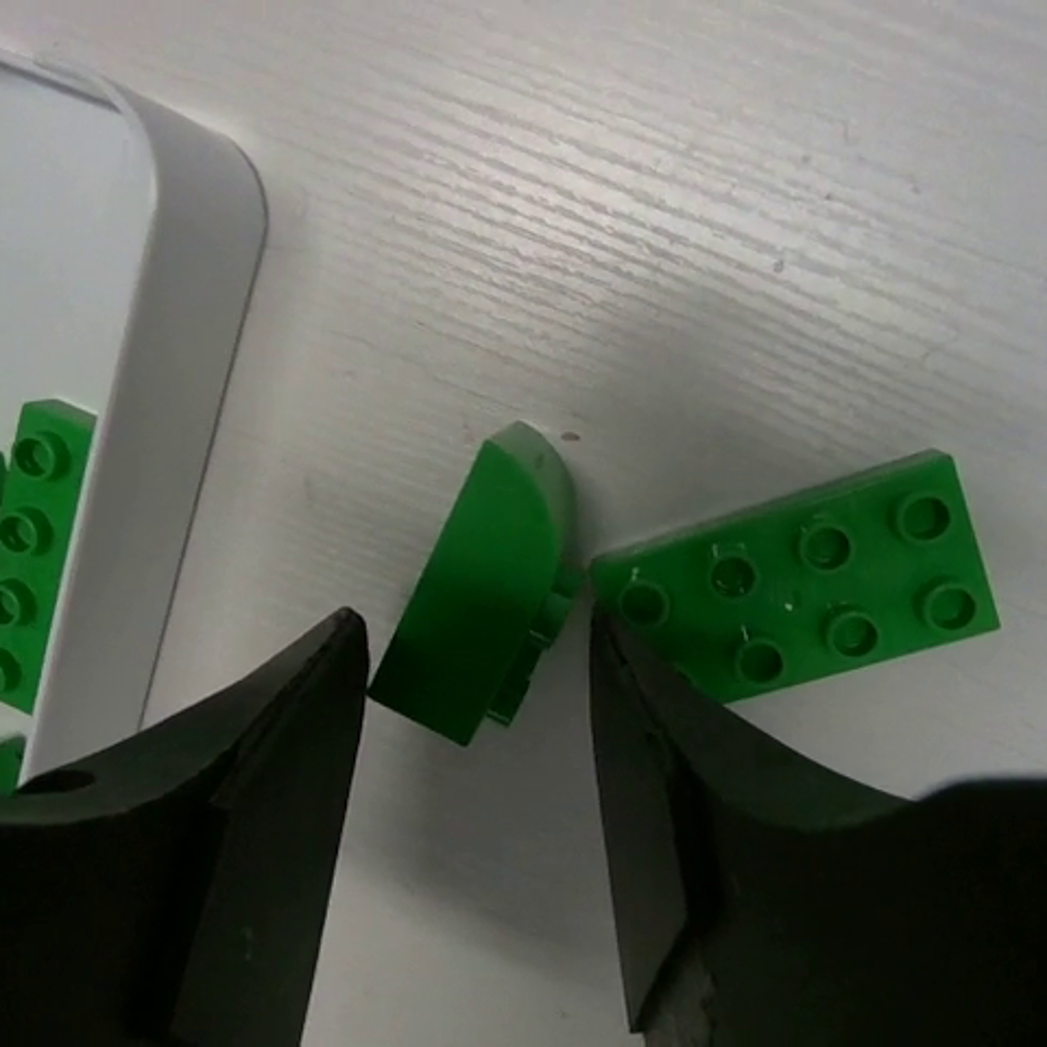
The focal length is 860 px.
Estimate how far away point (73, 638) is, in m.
0.146
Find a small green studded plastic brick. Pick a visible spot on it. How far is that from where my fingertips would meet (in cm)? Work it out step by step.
Where the fingertips would meet: pixel (477, 631), depth ~ 14.9 cm
Small green studded plastic brick: pixel (853, 572), depth ~ 14.4 cm
Forward = object depth - fingertip depth = 14.4 - 14.9 = -0.5 cm
Right of the fingertips ~ 6.4 cm
Down from the fingertips ~ -1.0 cm
Straight-line distance = sqrt(forward**2 + right**2 + down**2) = sqrt((-0.5)**2 + 6.4**2 + (-1.0)**2) = 6.5 cm
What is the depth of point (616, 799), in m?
0.116
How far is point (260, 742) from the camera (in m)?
0.091
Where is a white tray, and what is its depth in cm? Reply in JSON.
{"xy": [35, 234], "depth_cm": 16.3}
